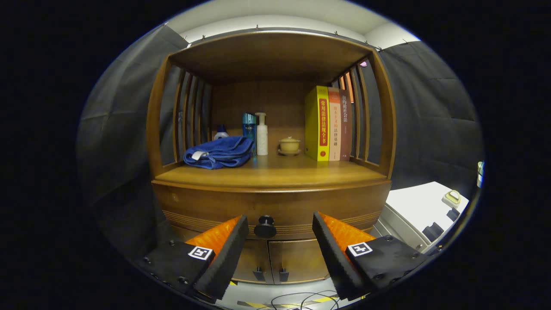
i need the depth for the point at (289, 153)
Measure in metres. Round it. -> 0.56 m
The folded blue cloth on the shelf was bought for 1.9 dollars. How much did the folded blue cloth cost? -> 1.9 dollars
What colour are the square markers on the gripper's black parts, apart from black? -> White
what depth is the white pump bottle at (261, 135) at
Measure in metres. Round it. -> 0.58 m
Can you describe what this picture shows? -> A two-fingered gripper faces a brown wooden cabinet whose open shelf holds a folded blue cloth, some bottles, a small pot and a row of upright books.
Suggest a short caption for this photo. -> Gripper facing a wooden cabinet
